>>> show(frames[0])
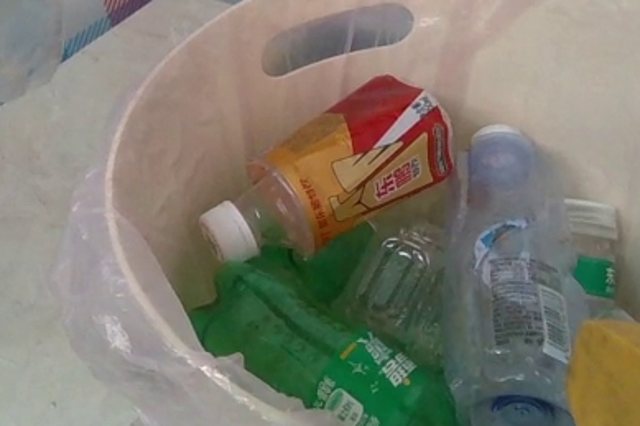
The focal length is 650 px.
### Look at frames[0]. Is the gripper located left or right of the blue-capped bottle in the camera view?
left

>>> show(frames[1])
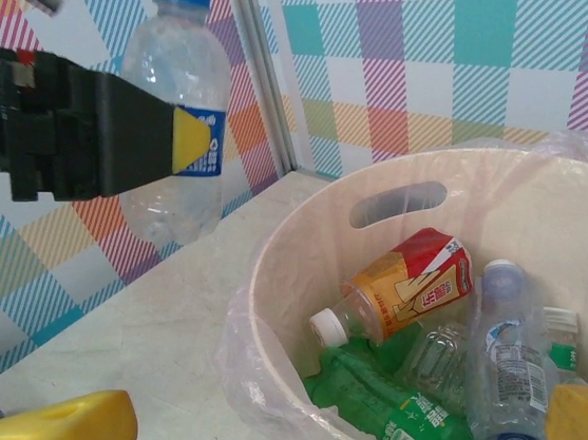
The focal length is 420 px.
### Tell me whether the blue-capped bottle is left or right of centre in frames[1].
right

